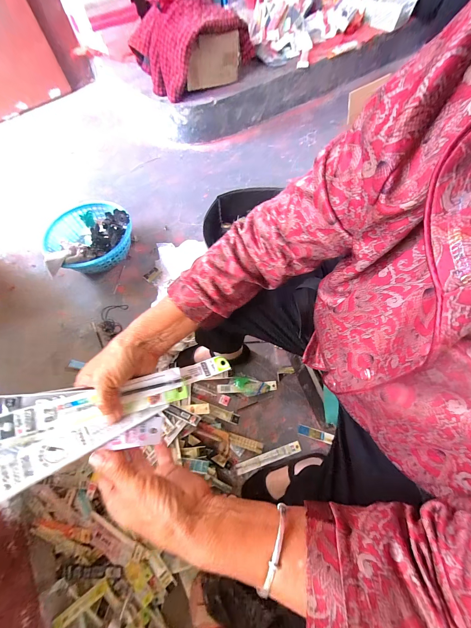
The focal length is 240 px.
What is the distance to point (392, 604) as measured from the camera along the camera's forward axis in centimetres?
17.2

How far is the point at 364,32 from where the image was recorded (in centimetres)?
163.2

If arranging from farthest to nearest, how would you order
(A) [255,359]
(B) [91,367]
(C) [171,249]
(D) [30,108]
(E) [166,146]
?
(D) [30,108] > (E) [166,146] > (C) [171,249] > (A) [255,359] > (B) [91,367]

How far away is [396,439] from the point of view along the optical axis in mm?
228

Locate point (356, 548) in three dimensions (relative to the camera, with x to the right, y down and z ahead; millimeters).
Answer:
(97, 187, 196)

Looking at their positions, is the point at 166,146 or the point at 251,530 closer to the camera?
the point at 251,530

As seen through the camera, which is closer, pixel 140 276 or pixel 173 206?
pixel 140 276

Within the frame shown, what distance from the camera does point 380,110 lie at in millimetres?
157

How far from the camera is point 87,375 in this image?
278mm

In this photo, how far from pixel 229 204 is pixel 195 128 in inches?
26.98

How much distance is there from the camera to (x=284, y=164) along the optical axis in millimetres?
1260

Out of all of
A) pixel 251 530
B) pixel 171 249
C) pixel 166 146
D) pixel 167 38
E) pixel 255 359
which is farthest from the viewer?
pixel 166 146

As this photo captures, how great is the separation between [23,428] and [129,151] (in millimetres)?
1540

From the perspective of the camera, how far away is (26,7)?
1.268m

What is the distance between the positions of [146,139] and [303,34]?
1.244 metres

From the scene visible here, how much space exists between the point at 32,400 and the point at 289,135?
1649 mm

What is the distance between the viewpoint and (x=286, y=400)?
722 millimetres

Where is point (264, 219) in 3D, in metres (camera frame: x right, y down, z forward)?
(0.034, -0.109, 0.283)

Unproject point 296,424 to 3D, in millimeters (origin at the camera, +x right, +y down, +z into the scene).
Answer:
(171, 311, 685)

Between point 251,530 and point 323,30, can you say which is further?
point 323,30

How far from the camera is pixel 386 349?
0.705 feet

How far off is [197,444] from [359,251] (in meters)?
0.630

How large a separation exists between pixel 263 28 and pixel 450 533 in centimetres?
232.3
